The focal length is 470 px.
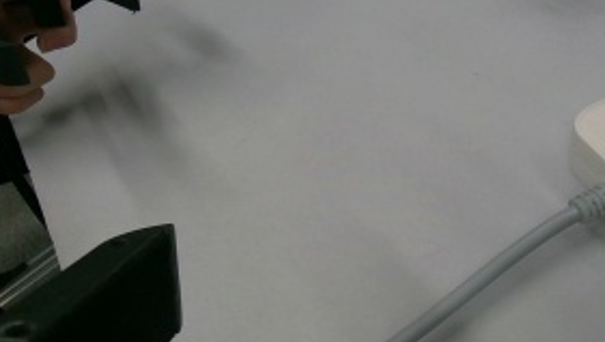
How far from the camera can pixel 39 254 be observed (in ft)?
4.214

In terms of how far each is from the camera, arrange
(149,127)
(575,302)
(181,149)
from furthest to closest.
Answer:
(149,127), (181,149), (575,302)

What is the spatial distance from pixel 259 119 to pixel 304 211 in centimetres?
8.7

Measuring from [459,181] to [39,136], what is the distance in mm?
340

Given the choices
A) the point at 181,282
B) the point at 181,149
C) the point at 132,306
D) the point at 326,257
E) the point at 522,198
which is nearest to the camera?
the point at 132,306

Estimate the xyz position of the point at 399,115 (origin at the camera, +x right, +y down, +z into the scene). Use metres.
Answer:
(0.056, -0.032, 0.266)

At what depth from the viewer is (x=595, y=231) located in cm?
18.2

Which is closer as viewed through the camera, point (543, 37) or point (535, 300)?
point (535, 300)

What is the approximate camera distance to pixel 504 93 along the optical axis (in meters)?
0.245

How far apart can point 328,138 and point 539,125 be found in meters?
0.115

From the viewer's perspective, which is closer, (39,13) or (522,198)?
(522,198)

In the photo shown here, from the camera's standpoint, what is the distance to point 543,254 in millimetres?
185

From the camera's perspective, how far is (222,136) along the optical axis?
0.316 meters

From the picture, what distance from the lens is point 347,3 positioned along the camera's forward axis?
1.165 feet

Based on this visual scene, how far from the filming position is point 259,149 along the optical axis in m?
0.294

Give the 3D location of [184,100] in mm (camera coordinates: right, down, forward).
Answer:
(-85, -51, 359)

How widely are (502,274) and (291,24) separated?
0.830 feet

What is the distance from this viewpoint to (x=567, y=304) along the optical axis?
0.169 meters

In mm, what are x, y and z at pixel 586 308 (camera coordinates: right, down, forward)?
(109, 53, 165)

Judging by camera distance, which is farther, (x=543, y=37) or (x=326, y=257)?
(x=543, y=37)

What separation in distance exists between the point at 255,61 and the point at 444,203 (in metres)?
0.194

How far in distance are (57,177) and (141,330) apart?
12.50 inches

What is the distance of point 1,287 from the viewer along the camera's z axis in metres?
1.201
